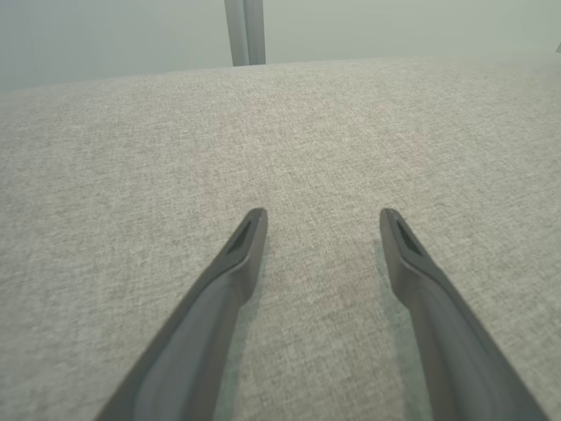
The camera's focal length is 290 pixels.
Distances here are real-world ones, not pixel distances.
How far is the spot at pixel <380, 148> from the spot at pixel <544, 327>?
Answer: 0.106m.
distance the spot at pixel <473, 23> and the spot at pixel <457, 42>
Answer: 0.056m.
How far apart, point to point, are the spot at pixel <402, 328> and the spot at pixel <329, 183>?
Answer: 0.070m.
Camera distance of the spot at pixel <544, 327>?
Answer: 0.084m.
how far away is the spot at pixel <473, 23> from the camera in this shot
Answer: 0.649m.
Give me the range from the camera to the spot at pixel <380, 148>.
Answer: 0.153m.
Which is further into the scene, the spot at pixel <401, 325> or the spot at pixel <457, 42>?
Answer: The spot at pixel <457, 42>.
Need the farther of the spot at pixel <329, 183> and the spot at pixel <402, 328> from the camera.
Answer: The spot at pixel <329, 183>.
